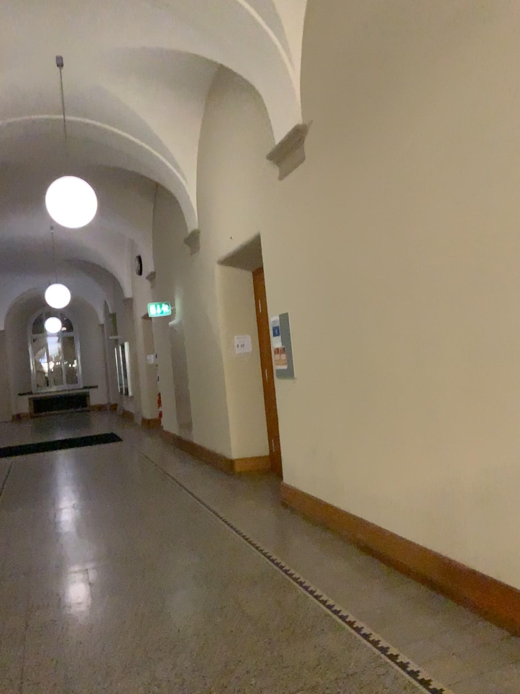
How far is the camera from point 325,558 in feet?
13.3

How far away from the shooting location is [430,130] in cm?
314

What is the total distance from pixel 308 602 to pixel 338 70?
11.5 feet

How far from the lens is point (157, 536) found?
4.85 metres

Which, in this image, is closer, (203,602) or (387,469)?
(203,602)

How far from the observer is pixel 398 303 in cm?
358

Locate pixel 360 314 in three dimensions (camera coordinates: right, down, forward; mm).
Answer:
(709, -174, 4020)

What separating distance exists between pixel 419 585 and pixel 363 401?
1234 mm

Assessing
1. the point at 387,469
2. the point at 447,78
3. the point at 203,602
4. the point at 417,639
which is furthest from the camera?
the point at 387,469

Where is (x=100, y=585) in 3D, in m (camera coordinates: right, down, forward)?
(-1.08, 1.67, 3.91)

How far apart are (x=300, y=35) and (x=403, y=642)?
4248mm

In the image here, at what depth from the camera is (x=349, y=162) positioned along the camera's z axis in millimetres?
3969

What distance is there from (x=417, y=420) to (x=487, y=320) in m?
0.87

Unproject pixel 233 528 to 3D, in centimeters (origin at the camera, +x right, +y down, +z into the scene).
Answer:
(-22, 161, 490)

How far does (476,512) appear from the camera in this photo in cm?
304

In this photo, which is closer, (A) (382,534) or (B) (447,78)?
(B) (447,78)

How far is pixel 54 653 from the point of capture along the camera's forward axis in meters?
3.04

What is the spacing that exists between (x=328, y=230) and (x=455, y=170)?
57.0 inches

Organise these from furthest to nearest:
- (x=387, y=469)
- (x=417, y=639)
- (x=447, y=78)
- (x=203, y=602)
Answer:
(x=387, y=469)
(x=203, y=602)
(x=447, y=78)
(x=417, y=639)

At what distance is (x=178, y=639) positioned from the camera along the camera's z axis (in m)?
3.08

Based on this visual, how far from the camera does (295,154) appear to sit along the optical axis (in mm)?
4746

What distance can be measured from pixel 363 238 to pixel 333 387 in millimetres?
1216
